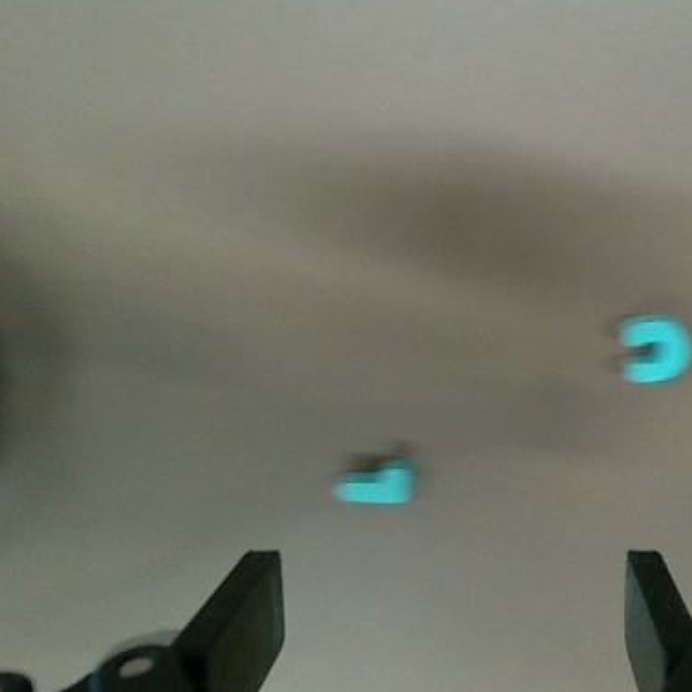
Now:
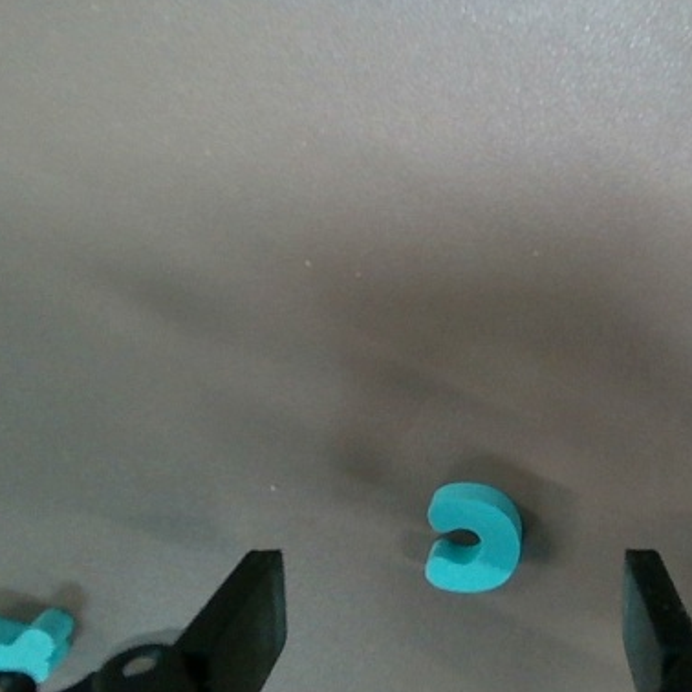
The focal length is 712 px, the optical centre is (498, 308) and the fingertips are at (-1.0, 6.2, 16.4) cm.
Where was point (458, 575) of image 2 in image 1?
[651, 370]
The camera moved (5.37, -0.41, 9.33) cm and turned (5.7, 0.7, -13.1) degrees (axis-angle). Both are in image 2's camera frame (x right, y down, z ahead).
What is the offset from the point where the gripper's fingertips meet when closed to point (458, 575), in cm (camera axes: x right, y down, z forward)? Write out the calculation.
In image 1: (651, 370)
Lens distortion: small
With the camera's turn undone = (651, 370) rotated by (-5.7, -0.7, 13.1) degrees = (618, 474)
Shift in x = 618 - 458 = 160 px
Pixels from centre = 618 - 498 = 120 px
Depth = (focal length × move right - pixels from centre × move ahead) / shift = (712 × 5.37 - 120 × 9.33) / 160 = (3823.44 - 1119.6) / 160 = 2703.84 / 160 = 16.9 cm
Right of the camera = (x - centre x) × depth / focal length = (458 - 498) × 16.9 / 712 = -0.9 cm
Down from the camera = (y - centre y) × depth / focal length = (575 - 308) × 16.9 / 712 = 6.3 cm
Offset = (right, down, depth) - fingertips = (-0.9, 6.3, 16.9) - (-1.0, 6.2, 16.4) = (0.1, 0.1, 0.5) cm
If I closed now, would that point be between the fingertips? yes
